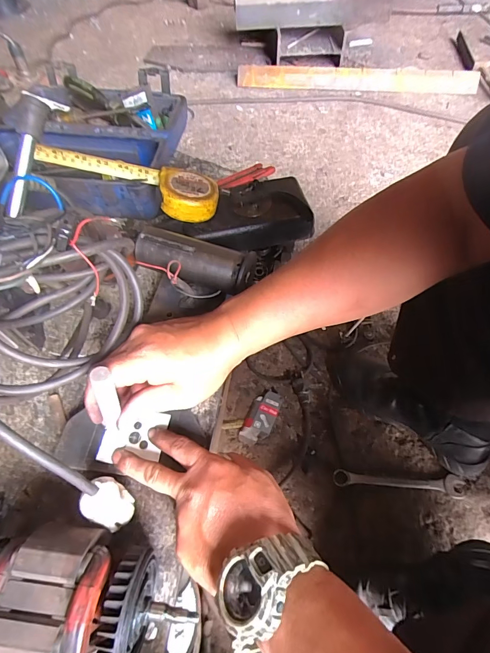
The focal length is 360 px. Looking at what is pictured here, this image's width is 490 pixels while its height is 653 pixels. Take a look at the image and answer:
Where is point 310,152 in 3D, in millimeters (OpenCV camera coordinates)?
(200, -530, 1099)

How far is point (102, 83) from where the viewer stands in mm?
1332

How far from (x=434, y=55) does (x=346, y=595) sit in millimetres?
1730

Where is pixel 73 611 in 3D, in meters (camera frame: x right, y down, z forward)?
(-0.113, 0.187, 0.238)

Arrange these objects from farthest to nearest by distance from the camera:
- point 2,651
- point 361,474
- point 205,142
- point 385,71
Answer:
1. point 385,71
2. point 205,142
3. point 361,474
4. point 2,651

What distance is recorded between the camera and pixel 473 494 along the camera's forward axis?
2.023 feet

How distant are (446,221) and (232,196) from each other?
11.49 inches

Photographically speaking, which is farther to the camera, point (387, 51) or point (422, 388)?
point (387, 51)

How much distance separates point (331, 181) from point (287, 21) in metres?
0.655

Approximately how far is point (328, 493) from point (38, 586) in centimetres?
48.4

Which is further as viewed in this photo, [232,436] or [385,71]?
[385,71]

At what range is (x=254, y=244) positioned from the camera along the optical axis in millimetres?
496

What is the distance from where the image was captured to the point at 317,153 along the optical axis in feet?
3.587

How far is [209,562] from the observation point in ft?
0.881

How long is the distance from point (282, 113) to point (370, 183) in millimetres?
416

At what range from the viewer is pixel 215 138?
112.5cm

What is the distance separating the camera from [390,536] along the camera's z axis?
593 mm

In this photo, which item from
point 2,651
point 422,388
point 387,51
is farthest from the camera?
point 387,51

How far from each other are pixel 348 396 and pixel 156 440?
42.9cm

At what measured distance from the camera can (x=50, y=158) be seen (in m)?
0.444

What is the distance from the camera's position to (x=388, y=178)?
39.92 inches

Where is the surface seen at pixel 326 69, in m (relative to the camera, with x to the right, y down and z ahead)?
(0.282, -0.895, 1.253)

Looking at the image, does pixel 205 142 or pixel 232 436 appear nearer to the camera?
pixel 232 436
